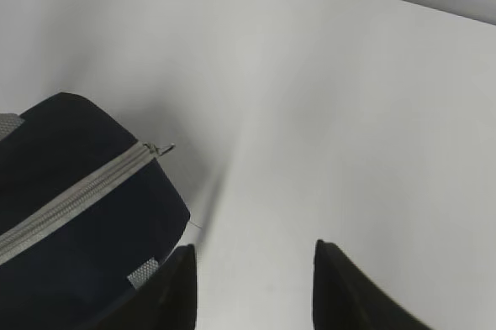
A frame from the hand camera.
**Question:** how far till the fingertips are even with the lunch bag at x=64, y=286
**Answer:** 11.3 cm.

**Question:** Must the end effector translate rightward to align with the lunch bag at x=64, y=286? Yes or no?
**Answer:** No.

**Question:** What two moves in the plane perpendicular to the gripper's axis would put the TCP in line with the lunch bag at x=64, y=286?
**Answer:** Left: 11.6 cm / down: 9.1 cm.

